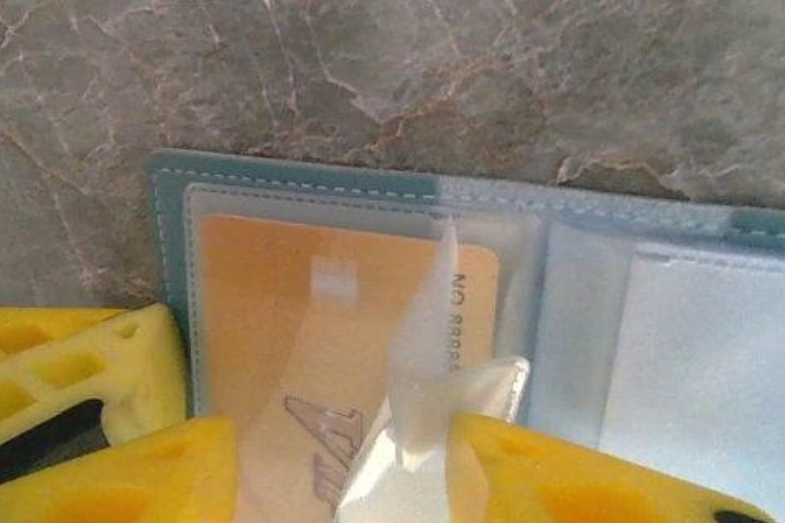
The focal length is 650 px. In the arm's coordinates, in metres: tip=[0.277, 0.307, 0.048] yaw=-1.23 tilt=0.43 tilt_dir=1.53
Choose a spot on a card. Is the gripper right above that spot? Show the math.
Card: at (301, 306)
Where the gripper would land: (393, 365)
Gap right in the picture ≈ -0.020 m
Gap up in the picture ≈ 0.006 m
Picture right, in the arm's axes = (cos(yaw), sin(yaw)) = (cos(-1.23), sin(-1.23)) = (0.334, -0.942)
Picture up, in the arm's axes = (-sin(yaw), cos(yaw)) = (0.942, 0.334)
Move = gap right × picture right + gap up × picture up = -0.020 × (0.334, -0.942) + 0.006 × (0.942, 0.334) = (-0.001, 0.021) m
Target = tip + move = (0.277, 0.307) + (-0.001, 0.021) = (0.276, 0.328) m
Distance to move = √((-0.001)² + 0.021²) = 0.021 m
Lined up (within 0.02 m)? 0.021 ≥ 0.02, so no
